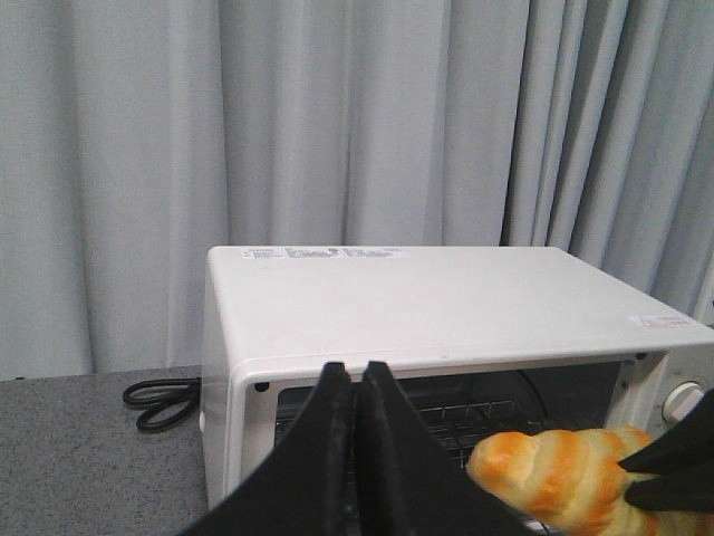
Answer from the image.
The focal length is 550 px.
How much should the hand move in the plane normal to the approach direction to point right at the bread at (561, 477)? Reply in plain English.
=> The sideways and vertical offset from the gripper's axis to the bread at (561, 477) is 10.1 cm right and 12.8 cm down.
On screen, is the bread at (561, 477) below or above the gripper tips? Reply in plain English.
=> The bread at (561, 477) appears below the gripper tips in the picture.
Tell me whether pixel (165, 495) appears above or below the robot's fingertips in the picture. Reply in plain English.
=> Pixel (165, 495) appears below the robot's fingertips in the picture.
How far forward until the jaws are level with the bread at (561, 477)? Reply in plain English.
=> The forward distance from the fingertips along the approach axis to the bread at (561, 477) is 11.5 cm.
